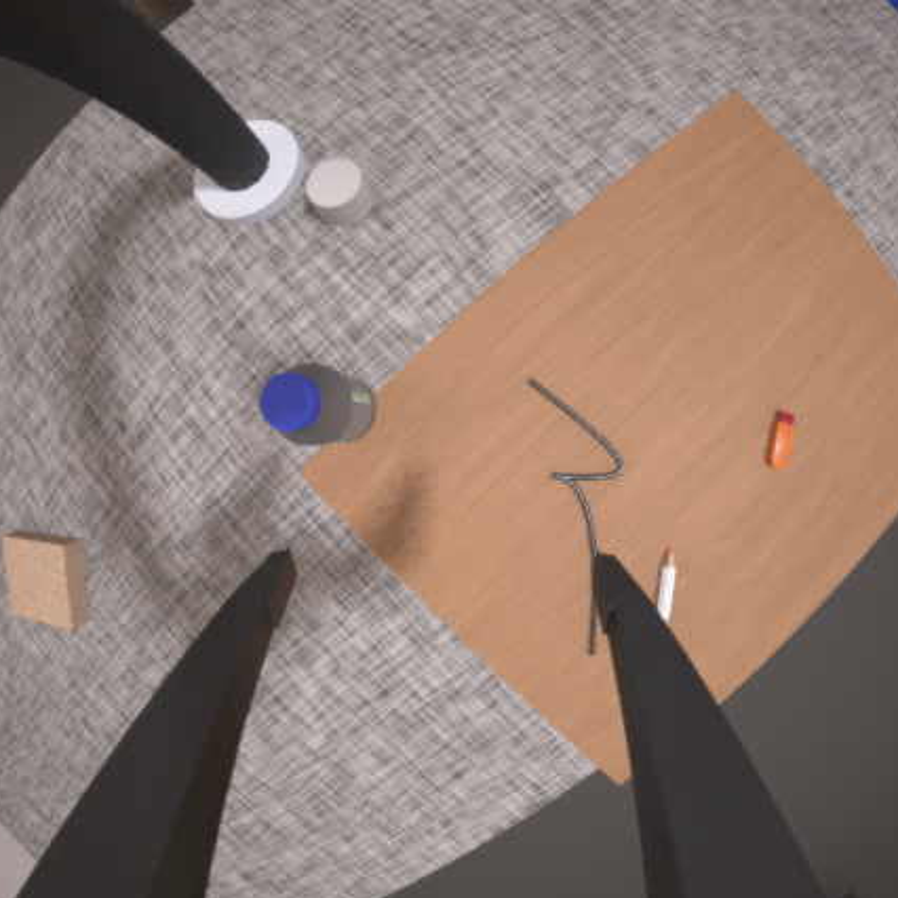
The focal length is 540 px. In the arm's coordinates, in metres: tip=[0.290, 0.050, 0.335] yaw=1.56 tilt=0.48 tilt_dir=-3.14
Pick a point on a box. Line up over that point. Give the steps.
Box: pixel (47, 578)
Going straight down, the gripper lands at: (466, 482)
Gap right in the image ≈ -0.367 m
Gap up in the image ≈ -0.082 m
Image right, in the arm's axes = (cos(yaw), sin(yaw)) = (cos(1.56), sin(1.56)) = (0.011, 1.000)
Image up, in the arm's axes = (-sin(yaw), cos(yaw)) = (-1.000, 0.011)
Move = gap right × image right + gap up × image up = -0.367 × (0.011, 1.000) + (-0.082) × (-1.000, 0.011) = (0.078, -0.368) m
Goal = tip + move = (0.290, 0.050) + (0.078, -0.368) = (0.368, -0.318) m
Length of the move = √(0.078² + (-0.368)²) = 0.376 m
Already lined up (within 0.02 m)? 0.376 ≥ 0.02, so no
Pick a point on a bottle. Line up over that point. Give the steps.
Bottle: pixel (317, 405)
Going straight down, the gripper lands at: (466, 482)
Gap right in the image ≈ -0.074 m
Gap up in the image ≈ 0.049 m
Image right, in the arm's axes = (cos(yaw), sin(yaw)) = (cos(1.56), sin(1.56)) = (0.011, 1.000)
Image up, in the arm's axes = (-sin(yaw), cos(yaw)) = (-1.000, 0.011)
Move = gap right × image right + gap up × image up = -0.074 × (0.011, 1.000) + 0.049 × (-1.000, 0.011) = (-0.050, -0.073) m
Goal = tip + move = (0.290, 0.050) + (-0.050, -0.073) = (0.240, -0.023) m
Length of the move = √((-0.050)² + (-0.073)²) = 0.088 m
Already lined up (within 0.02 m)? 0.088 ≥ 0.02, so no
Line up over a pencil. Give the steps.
Pencil: pixel (667, 587)
Going straight down, the gripper lands at: (466, 482)
Gap right in the image ≈ 0.149 m
Gap up in the image ≈ -0.074 m
Image right, in the arm's axes = (cos(yaw), sin(yaw)) = (cos(1.56), sin(1.56)) = (0.011, 1.000)
Image up, in the arm's axes = (-sin(yaw), cos(yaw)) = (-1.000, 0.011)
Move = gap right × image right + gap up × image up = 0.149 × (0.011, 1.000) + (-0.074) × (-1.000, 0.011) = (0.076, 0.148) m
Goal = tip + move = (0.290, 0.050) + (0.076, 0.148) = (0.366, 0.198) m
Length of the move = √(0.076² + 0.148²) = 0.166 m
Already lined up (within 0.02 m)? 0.166 ≥ 0.02, so no
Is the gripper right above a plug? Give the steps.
Plug: pixel (781, 441)
Going straight down, the gripper lands at: (466, 482)
Gap right in the image ≈ 0.239 m
Gap up in the image ≈ 0.037 m
Image right, in the arm's axes = (cos(yaw), sin(yaw)) = (cos(1.56), sin(1.56)) = (0.011, 1.000)
Image up, in the arm's axes = (-sin(yaw), cos(yaw)) = (-1.000, 0.011)
Move = gap right × image right + gap up × image up = 0.239 × (0.011, 1.000) + 0.037 × (-1.000, 0.011) = (-0.034, 0.239) m
Goal = tip + move = (0.290, 0.050) + (-0.034, 0.239) = (0.256, 0.289) m
Length of the move = √((-0.034)² + 0.239²) = 0.241 m
Lined up (within 0.02 m)? 0.241 ≥ 0.02, so no
